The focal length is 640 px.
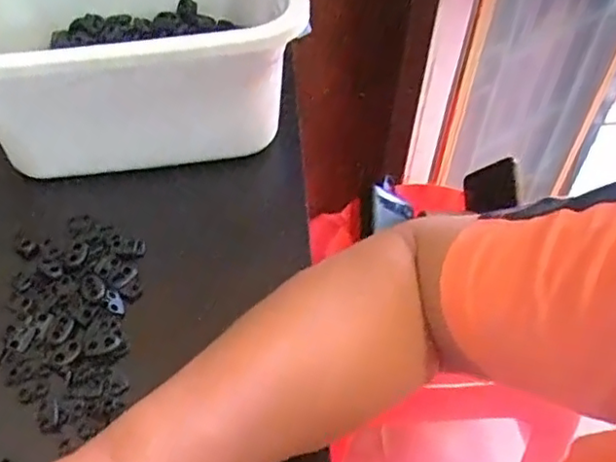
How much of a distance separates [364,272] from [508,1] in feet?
1.985

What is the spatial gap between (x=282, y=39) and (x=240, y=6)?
21.8 centimetres

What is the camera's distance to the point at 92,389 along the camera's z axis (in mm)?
370

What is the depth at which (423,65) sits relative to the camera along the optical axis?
958mm

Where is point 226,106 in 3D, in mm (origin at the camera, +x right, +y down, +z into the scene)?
(-60, -92, 465)

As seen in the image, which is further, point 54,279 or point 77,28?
point 77,28

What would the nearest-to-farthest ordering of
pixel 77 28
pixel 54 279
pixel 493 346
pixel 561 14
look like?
pixel 493 346 → pixel 54 279 → pixel 77 28 → pixel 561 14

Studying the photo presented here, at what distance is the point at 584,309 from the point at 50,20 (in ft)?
1.592

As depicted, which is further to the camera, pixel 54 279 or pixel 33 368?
pixel 54 279

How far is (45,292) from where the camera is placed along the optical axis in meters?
0.406

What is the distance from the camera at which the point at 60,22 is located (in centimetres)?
54.9

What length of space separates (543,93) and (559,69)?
0.169 ft

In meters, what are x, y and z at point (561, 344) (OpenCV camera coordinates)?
(0.105, 0.047, 0.282)

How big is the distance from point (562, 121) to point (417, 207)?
554mm

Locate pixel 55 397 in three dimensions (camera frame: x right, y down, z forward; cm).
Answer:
(-14.9, 9.9, 36.7)

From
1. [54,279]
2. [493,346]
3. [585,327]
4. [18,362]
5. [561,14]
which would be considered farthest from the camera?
[561,14]

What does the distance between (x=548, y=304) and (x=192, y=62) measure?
260 mm

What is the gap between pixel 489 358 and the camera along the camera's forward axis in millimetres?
314

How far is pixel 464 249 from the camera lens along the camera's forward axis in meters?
0.337

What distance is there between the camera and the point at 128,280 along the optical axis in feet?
1.369

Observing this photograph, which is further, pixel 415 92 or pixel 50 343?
pixel 415 92

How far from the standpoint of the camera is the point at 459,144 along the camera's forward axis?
1.209 metres

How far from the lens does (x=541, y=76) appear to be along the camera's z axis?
1100mm
